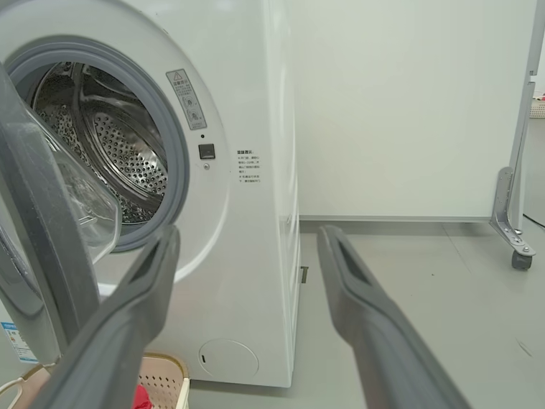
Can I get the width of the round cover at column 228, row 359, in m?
0.097 meters
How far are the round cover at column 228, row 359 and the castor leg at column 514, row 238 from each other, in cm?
76.1 centimeters
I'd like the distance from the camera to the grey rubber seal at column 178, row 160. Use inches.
18.1 inches
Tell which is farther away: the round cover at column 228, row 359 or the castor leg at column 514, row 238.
the castor leg
